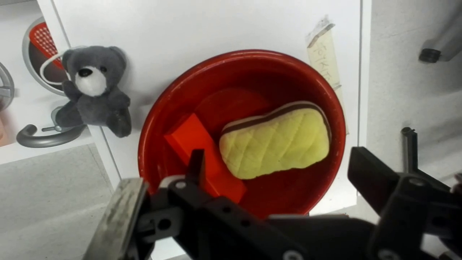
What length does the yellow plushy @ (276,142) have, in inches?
Approximately 3.4 inches.
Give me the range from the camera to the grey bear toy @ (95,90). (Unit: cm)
Approximately 17.5 centimeters.
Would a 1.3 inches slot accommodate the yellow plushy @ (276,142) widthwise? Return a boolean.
False
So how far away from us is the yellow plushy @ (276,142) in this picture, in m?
Approximately 0.196 meters.
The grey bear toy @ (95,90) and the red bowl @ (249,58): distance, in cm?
Approximately 10.4 centimeters.
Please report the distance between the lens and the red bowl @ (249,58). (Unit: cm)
Approximately 17.6 centimeters.
